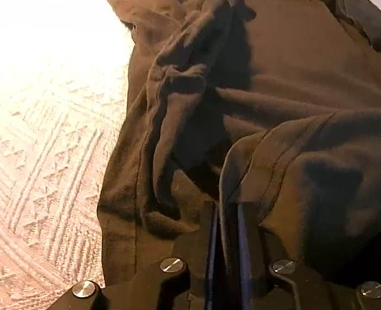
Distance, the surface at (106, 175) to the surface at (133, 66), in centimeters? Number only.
9.8
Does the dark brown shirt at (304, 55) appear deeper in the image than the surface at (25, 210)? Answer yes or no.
Yes
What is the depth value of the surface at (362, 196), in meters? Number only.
0.121
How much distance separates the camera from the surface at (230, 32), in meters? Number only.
0.237
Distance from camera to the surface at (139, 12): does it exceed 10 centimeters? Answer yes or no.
Yes
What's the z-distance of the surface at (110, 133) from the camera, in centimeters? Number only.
18.4
